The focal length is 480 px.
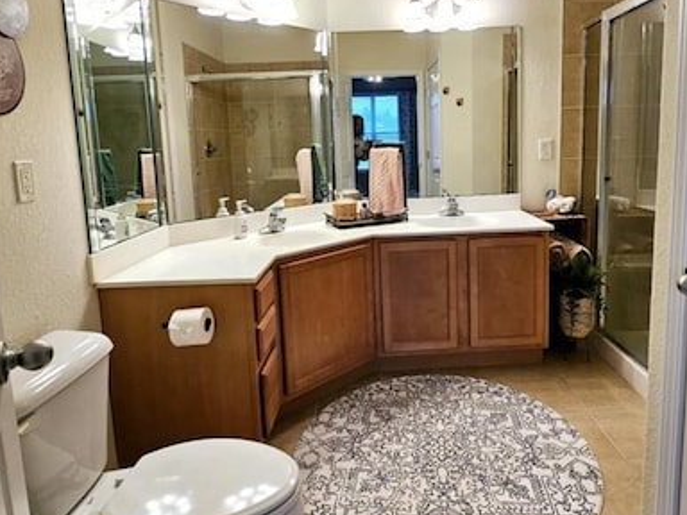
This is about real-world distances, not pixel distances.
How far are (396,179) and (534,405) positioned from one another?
4.20ft

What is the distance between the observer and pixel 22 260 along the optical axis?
1.34m

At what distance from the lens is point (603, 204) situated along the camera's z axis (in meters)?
2.50

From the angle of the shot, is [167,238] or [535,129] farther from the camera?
[535,129]

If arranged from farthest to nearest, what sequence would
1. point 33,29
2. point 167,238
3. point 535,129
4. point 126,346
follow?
point 535,129, point 167,238, point 126,346, point 33,29

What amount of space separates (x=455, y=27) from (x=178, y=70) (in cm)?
150

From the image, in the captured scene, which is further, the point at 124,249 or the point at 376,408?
the point at 376,408

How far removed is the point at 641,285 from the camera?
2.48 metres

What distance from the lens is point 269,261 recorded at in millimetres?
1898

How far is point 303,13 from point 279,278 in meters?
1.42

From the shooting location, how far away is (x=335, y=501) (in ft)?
5.81

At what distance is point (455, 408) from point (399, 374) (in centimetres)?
40

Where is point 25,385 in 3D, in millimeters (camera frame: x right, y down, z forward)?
(-653, 252, 1103)

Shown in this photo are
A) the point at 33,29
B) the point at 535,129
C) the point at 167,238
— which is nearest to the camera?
the point at 33,29

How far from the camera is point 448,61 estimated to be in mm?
2552

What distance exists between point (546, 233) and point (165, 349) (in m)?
1.76

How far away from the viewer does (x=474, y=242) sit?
2.31m

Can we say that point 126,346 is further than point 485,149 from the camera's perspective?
No

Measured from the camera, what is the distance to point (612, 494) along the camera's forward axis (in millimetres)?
1693

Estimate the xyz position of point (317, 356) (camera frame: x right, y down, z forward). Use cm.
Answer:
(-10, 42, 219)

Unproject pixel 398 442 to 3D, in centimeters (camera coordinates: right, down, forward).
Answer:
(23, 73, 203)

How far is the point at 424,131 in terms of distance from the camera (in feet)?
8.61

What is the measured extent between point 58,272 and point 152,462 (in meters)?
0.61
